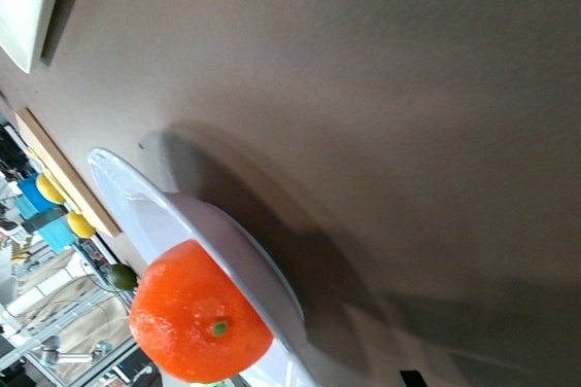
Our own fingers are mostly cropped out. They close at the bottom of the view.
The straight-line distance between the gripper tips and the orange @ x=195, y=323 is 4.5 cm.
